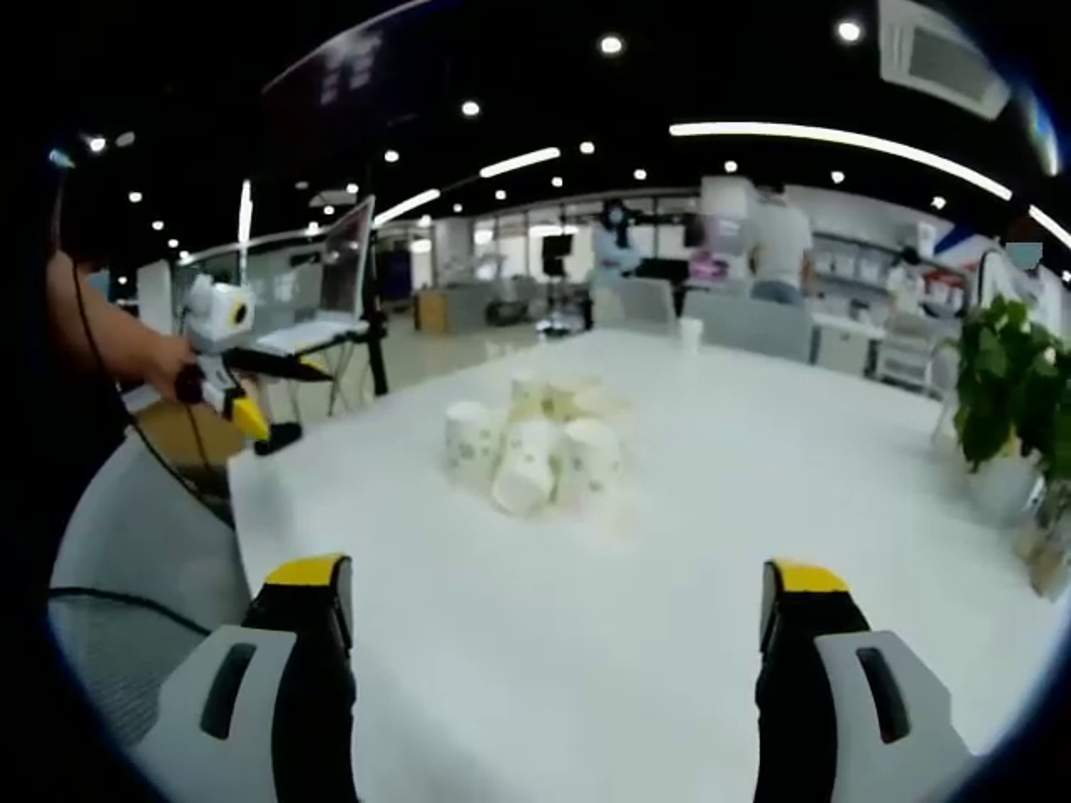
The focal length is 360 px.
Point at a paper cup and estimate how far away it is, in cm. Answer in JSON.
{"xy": [522, 489], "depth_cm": 32.5}
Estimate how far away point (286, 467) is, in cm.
40.8
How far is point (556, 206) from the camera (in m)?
4.948
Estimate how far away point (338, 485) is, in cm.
37.8
